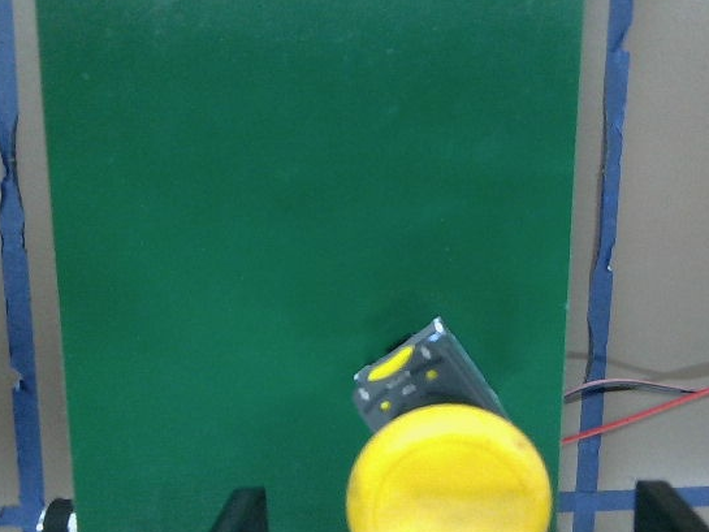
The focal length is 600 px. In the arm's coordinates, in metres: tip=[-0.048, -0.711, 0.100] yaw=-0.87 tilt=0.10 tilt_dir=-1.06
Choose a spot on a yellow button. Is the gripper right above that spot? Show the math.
Yellow button: at (449, 494)
Where the gripper would land: (447, 501)
Error right in the image ≈ -0.004 m
Error up in the image ≈ 0.014 m
Image right, in the arm's axes = (cos(yaw), sin(yaw)) = (cos(-0.87), sin(-0.87)) = (0.645, -0.764)
Image up, in the arm's axes = (-sin(yaw), cos(yaw)) = (0.764, 0.645)
Move = error right × image right + error up × image up = -0.004 × (0.645, -0.764) + 0.014 × (0.764, 0.645) = (0.008, 0.012) m
Goal = tip + move = (-0.048, -0.711) + (0.008, 0.012) = (-0.040, -0.699) m
Distance to move = √(0.008² + 0.012²) = 0.014 m
Lined up (within 0.02 m)? 0.014 < 0.02, so yes
